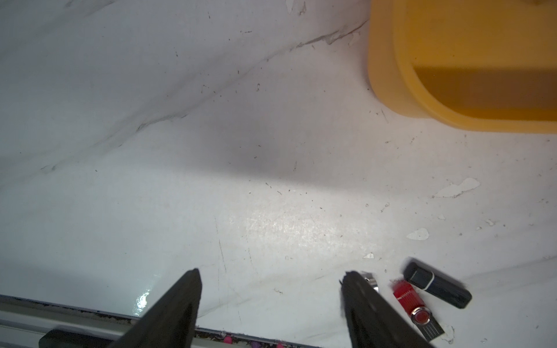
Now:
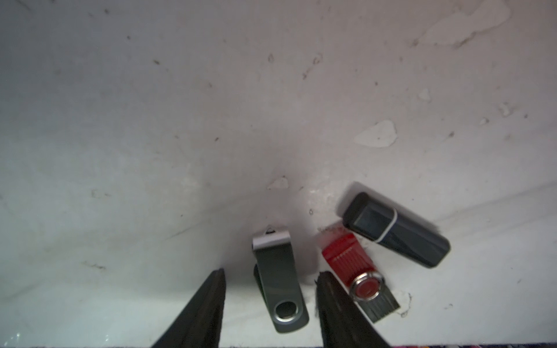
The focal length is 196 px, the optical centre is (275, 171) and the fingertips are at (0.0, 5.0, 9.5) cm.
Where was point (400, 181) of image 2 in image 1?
[435, 257]
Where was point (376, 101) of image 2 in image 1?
[416, 220]
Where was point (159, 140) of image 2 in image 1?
[317, 236]
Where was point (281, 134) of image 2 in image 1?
[371, 234]
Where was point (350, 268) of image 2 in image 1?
[410, 303]
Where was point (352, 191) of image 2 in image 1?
[407, 261]
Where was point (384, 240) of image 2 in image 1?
[428, 289]
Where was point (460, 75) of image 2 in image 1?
[459, 208]
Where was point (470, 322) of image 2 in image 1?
out of view
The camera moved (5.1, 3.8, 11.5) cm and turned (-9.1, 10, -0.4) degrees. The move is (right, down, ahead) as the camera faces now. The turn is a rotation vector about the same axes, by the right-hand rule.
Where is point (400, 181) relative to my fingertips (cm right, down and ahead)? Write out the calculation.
Same point in image 1: (435, 257)
Lens distortion: small, but non-square pixels can throw off triangulation
Estimated depth ≈ 9.1 cm
Right of the camera = (x - centre x) × depth / focal length = (400 - 275) × 9.1 / 196 = 5.8 cm
Down from the camera = (y - centre y) × depth / focal length = (181 - 171) × 9.1 / 196 = 0.5 cm
Offset = (right, down, depth) - fingertips = (5.8, 0.5, 9.1) - (0.0, 5.0, 9.5) = (5.8, -4.5, -0.4) cm
Between the fingers? no
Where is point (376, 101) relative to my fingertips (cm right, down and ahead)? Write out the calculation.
Same point in image 1: (416, 220)
Lens distortion: small, but non-square pixels can throw off triangulation
Estimated depth ≈ 7.8 cm
Right of the camera ≈ 4.1 cm
Down from the camera ≈ -2.6 cm
Offset = (right, down, depth) - fingertips = (4.1, -2.6, 7.8) - (0.0, 5.0, 9.5) = (4.1, -7.6, -1.7) cm
Between the fingers? no
